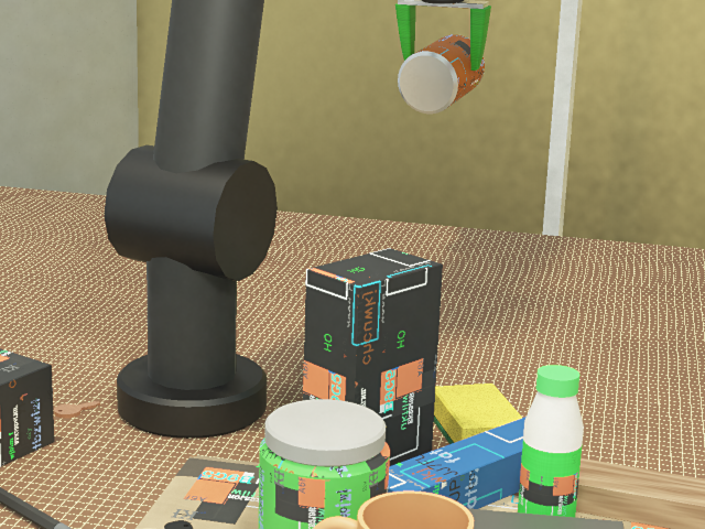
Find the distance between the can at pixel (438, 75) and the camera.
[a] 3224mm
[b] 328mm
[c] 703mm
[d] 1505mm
[d] 1505mm

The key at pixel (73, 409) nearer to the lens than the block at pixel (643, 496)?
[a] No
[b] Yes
[a] No

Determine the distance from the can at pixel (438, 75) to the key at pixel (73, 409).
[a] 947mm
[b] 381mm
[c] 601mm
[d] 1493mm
[c] 601mm

